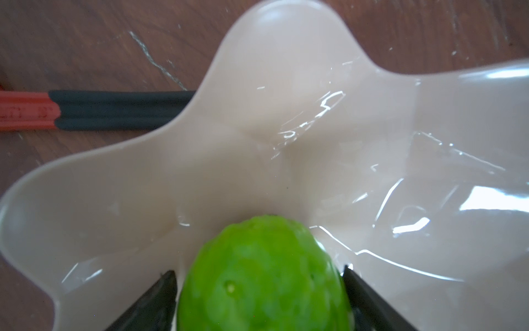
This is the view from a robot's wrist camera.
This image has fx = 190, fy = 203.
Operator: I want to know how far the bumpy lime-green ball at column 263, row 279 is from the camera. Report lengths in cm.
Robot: 6.2cm
